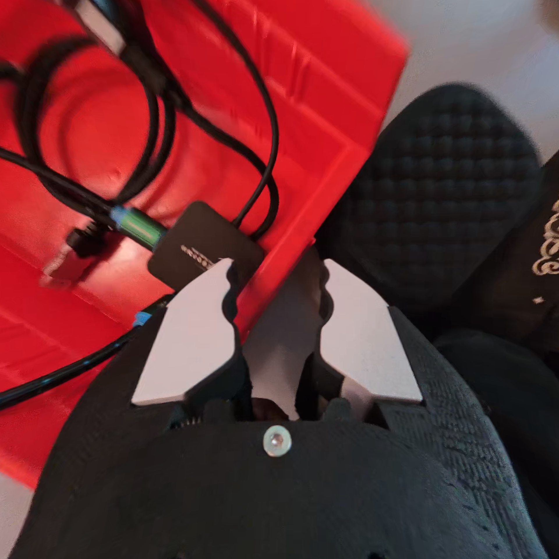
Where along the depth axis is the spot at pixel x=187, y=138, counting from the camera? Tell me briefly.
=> 0.181 metres.
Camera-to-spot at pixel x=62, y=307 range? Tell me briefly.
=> Maybe 0.160 metres.
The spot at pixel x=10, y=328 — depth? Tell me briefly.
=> Roughly 0.126 metres.
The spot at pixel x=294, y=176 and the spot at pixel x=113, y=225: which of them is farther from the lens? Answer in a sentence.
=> The spot at pixel x=294, y=176 is further away.
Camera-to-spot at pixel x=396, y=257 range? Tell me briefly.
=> Depth: 0.177 metres.
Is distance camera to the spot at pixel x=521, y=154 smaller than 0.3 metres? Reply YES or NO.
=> YES
